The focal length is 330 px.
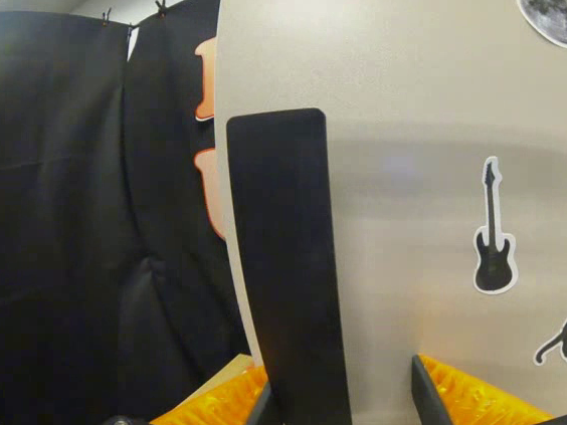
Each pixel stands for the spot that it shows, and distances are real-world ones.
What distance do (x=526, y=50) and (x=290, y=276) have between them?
0.456ft

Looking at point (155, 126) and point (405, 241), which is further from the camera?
point (155, 126)

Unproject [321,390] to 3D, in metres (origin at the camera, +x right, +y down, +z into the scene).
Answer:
(0.012, 0.084, 0.117)

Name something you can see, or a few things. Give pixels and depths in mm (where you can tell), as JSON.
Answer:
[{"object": "shoe cabinet door", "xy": [423, 183], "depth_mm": 111}, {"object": "black booth cloth", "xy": [31, 233]}, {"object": "guitar sticker", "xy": [494, 228], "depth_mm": 106}, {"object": "moon sticker", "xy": [556, 15]}]

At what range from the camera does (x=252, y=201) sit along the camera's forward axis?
110 millimetres

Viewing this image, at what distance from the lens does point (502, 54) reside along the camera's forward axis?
94mm

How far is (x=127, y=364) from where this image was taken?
0.848 metres

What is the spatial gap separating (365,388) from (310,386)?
32 millimetres

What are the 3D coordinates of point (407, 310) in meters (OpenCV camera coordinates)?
(0.049, 0.046, 0.120)

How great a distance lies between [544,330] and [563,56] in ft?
0.464

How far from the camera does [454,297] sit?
0.114 m

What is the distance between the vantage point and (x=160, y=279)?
968 mm

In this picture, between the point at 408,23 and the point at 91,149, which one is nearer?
the point at 408,23

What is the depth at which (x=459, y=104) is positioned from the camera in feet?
0.338

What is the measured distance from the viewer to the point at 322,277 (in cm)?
10.9

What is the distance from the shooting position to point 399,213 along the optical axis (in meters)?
0.115

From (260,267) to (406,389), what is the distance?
97 mm

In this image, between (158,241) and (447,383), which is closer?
(447,383)
